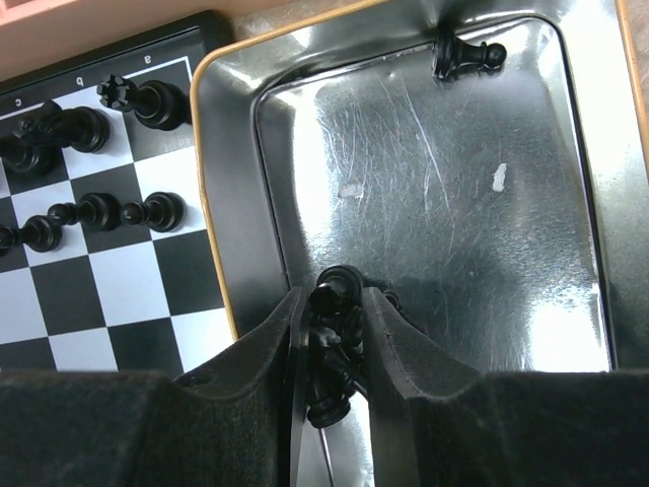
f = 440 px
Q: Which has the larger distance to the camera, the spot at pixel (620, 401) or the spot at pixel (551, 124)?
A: the spot at pixel (551, 124)
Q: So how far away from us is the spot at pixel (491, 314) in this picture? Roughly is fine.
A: roughly 16 centimeters
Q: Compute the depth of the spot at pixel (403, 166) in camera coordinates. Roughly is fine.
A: roughly 16 centimeters
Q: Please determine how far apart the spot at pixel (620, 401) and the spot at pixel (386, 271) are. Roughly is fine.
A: roughly 14 centimeters
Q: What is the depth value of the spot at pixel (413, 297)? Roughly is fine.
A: roughly 17 centimeters
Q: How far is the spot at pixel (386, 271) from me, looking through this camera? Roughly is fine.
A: roughly 17 centimeters
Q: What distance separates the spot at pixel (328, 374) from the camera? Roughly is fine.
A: roughly 17 centimeters
